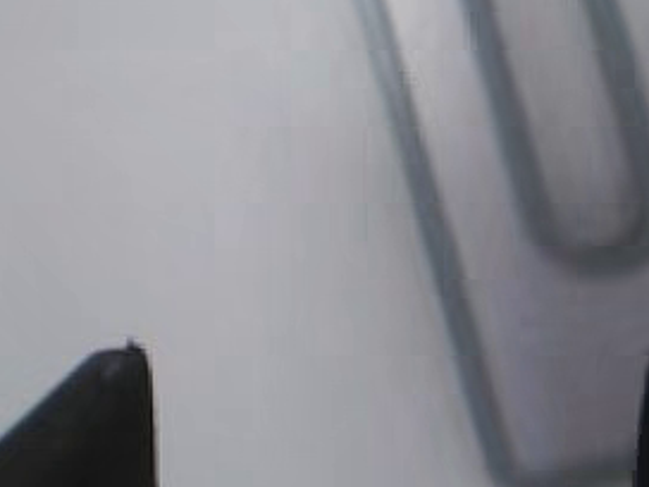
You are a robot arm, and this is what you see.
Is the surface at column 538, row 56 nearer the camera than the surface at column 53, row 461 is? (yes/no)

No

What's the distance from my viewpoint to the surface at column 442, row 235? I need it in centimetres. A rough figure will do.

32 cm

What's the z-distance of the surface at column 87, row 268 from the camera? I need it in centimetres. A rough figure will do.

33 cm

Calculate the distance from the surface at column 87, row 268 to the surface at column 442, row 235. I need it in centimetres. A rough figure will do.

10 cm

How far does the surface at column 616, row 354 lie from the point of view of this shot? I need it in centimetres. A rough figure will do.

32 cm

